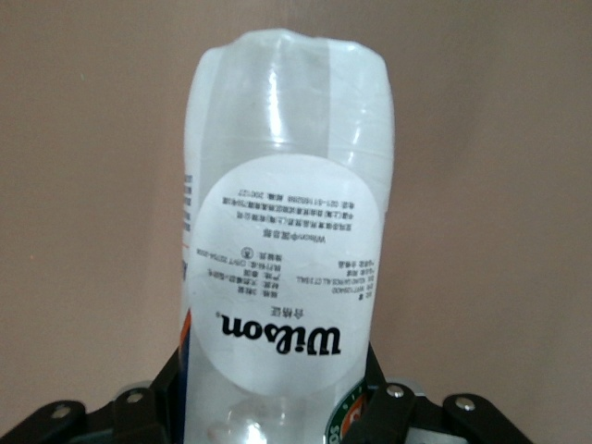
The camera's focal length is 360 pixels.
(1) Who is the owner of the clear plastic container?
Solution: The owner of the container cannot be determined from the photo.
(2) Point (528,104) closer than point (306,133)? (yes/no)
Solution: No.
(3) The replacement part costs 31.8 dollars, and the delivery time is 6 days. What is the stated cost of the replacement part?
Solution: 31.8 dollars.
(4) Let me know the depth of point (308,287). I need it in centimetres. Roughly is fine. Spell it out.
Solution: Eleven centimetres.
(5) Can you tell how far point (438,69) is from the camera in centimetres? Roughly is fine. Spell it out.
Solution: Twenty-four centimetres.
(6) Please verify whether the lens is less than 7 centimetres from the can seen at (282,232). (yes/no)
Solution: No.
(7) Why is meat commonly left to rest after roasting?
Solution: Resting allows the juices to redistribute, so that less is lost when the meat is carved.
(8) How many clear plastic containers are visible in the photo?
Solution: There is one clear plastic container visible.
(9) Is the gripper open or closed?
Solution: The gripper appears to be closed around an object, with its fingers held apart by it.
